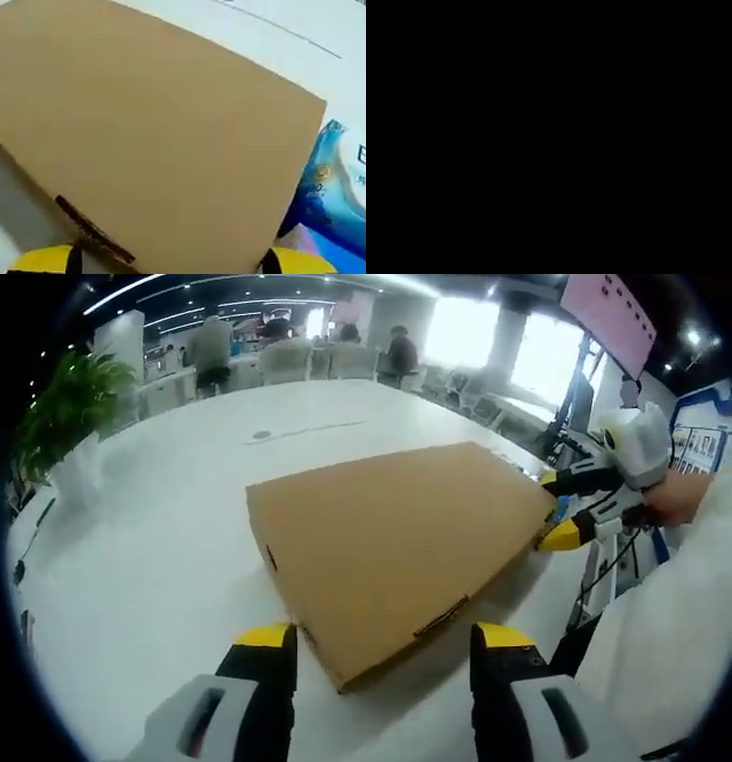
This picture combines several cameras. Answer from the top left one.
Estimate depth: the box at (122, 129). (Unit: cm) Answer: 12.5
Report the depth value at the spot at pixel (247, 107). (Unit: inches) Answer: 5.7
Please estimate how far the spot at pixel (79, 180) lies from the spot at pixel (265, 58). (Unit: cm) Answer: 32.1
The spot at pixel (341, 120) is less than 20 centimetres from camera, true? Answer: no
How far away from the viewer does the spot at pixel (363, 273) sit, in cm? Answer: 12.7
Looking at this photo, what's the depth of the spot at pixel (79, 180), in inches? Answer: 4.2
